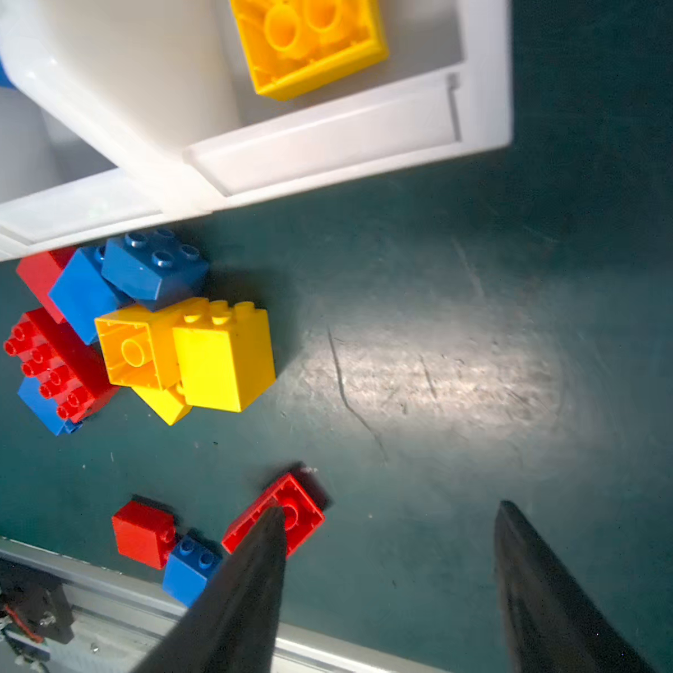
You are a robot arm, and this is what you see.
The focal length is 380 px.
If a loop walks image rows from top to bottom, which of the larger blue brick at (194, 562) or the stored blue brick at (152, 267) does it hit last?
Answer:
the larger blue brick
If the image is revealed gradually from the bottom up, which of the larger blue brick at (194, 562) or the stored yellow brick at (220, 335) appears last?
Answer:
the stored yellow brick
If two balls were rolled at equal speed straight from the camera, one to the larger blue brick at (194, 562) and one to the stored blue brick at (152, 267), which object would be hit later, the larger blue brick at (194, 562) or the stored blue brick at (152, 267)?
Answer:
the larger blue brick
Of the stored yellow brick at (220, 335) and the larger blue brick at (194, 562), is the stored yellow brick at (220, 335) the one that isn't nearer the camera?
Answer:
no
